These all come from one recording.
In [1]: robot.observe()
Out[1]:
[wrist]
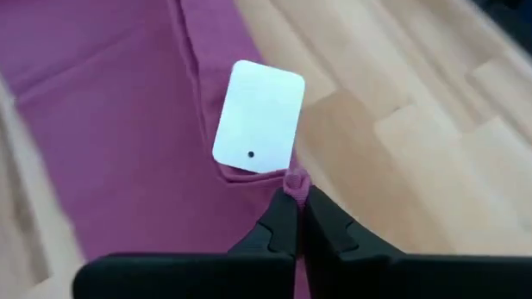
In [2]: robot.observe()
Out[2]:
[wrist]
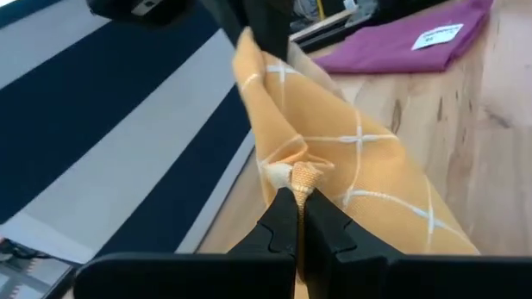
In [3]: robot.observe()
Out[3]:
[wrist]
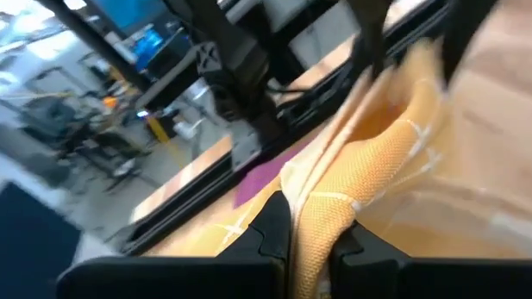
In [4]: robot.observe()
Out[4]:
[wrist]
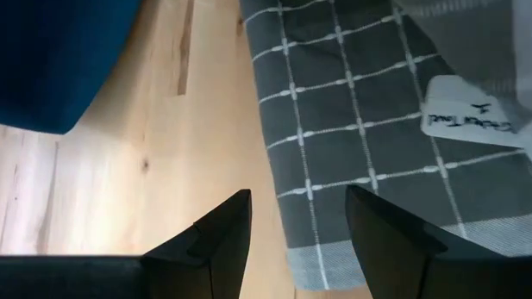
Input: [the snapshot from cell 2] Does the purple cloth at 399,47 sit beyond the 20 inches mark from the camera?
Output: no
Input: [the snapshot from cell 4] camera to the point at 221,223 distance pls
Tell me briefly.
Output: 3 inches, roughly.
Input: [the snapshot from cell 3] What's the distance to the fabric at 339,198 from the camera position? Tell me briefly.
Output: About 3 inches.
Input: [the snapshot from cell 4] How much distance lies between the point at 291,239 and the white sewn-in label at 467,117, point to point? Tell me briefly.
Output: Approximately 4 inches.
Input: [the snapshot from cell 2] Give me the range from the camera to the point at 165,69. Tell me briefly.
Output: Depth: 11 inches.
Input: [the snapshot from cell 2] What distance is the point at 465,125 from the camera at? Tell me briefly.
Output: Estimated at 9 inches.
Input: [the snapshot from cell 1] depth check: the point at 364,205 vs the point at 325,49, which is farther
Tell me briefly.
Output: The point at 325,49 is the more distant one.
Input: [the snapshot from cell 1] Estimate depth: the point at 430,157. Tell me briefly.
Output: Maybe 8 inches.
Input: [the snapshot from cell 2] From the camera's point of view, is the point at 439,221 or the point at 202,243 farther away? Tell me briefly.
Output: The point at 202,243.
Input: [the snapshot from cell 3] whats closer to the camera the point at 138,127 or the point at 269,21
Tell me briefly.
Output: Looks like the point at 269,21.
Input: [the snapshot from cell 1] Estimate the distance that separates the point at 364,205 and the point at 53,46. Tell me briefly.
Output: Somewhere around 10 inches.
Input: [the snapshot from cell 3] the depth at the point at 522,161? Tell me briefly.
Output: 8 inches, roughly.
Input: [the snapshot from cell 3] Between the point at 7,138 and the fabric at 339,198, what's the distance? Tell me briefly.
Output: Roughly 175 inches in a straight line.
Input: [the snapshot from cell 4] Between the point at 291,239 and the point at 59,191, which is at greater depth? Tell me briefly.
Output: The point at 59,191.
